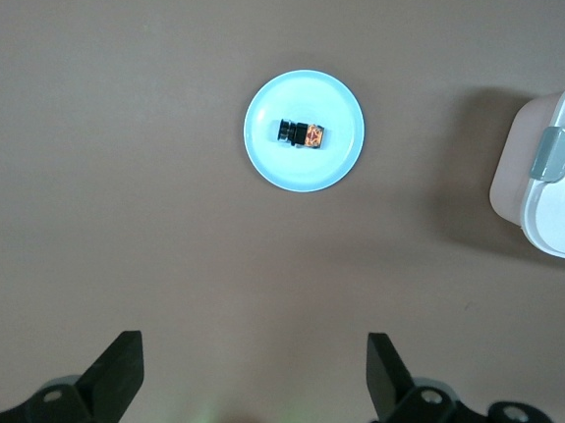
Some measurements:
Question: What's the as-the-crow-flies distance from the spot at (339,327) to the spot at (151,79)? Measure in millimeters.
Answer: 516

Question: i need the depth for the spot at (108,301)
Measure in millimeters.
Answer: 663

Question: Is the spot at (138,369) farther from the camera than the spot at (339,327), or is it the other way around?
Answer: spot at (339,327)

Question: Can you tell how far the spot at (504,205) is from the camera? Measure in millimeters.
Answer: 568

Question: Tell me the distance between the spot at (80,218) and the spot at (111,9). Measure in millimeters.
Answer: 336

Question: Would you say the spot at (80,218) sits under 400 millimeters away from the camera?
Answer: no

